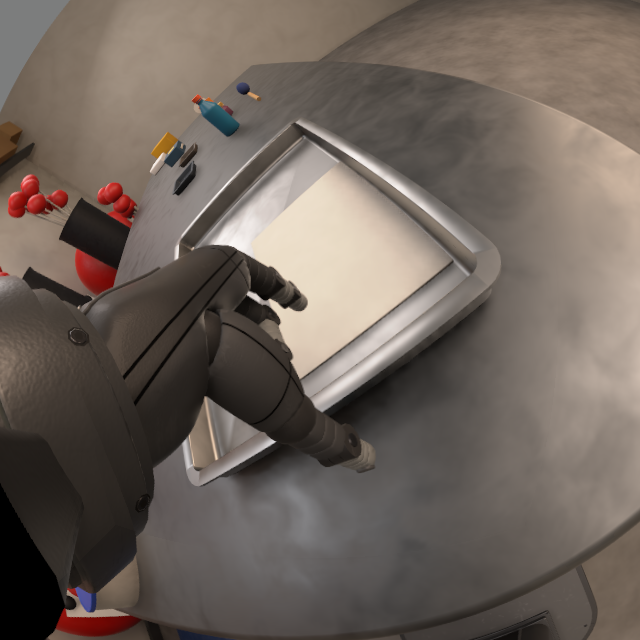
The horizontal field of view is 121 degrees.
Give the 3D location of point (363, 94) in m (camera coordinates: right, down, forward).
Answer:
(0.074, -0.383, 0.412)

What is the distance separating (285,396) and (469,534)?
0.517ft

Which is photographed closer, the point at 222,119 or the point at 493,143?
the point at 493,143

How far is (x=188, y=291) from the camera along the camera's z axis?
73 mm

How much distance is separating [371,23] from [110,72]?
3.66 m

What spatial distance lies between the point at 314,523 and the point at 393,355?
0.15 m

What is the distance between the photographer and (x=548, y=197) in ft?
0.59

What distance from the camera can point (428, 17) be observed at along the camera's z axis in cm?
206.9

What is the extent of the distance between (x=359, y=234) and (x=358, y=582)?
0.29 m

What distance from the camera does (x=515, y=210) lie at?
0.20 m

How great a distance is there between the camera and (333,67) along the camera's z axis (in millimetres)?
568

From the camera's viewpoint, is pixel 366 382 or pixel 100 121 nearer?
pixel 366 382

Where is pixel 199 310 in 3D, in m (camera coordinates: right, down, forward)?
(-0.030, -0.002, 0.072)

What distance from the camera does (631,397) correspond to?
106 millimetres

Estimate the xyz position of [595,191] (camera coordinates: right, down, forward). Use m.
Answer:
(0.218, -0.102, 0.153)

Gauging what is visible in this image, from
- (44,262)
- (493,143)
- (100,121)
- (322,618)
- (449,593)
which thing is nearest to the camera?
(449,593)

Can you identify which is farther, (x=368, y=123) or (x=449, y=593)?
(x=368, y=123)

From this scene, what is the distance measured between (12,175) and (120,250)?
2.67m

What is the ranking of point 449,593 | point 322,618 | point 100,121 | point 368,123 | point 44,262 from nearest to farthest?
1. point 449,593
2. point 322,618
3. point 368,123
4. point 44,262
5. point 100,121

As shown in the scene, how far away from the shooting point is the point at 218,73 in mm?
2921

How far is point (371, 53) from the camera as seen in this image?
229.4 centimetres

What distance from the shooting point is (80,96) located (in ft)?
7.59

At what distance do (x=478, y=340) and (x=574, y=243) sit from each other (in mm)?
105
